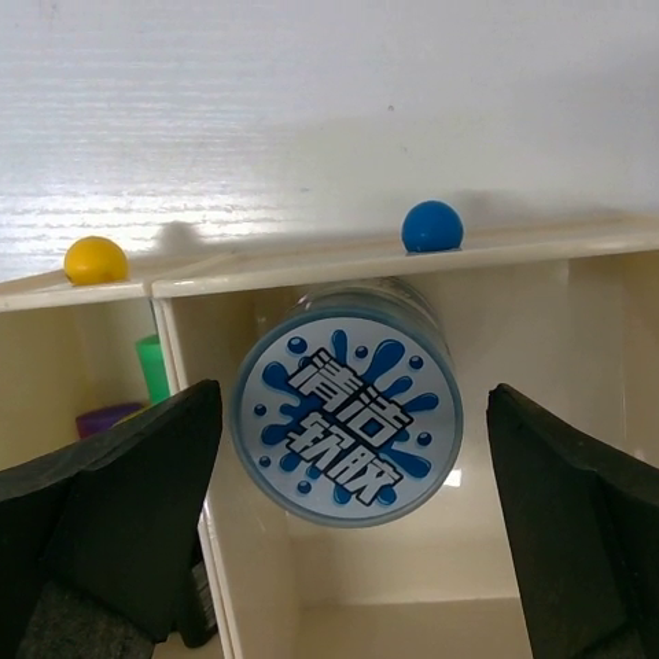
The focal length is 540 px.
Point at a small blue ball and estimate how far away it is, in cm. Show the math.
Position in the image: (433, 225)
Edges: (402, 226), (461, 226)
Span in pixels = 461 - 402 = 59 px
Physical span ≈ 1.8 cm
Distance from the camera = focal length * physical span / span in pixels = 540 * 1.8 / 59 = 16.5 cm
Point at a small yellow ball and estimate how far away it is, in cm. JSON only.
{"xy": [96, 260], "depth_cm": 16.9}
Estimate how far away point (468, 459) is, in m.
0.222
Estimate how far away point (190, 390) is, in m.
0.136
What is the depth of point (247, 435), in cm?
14.7
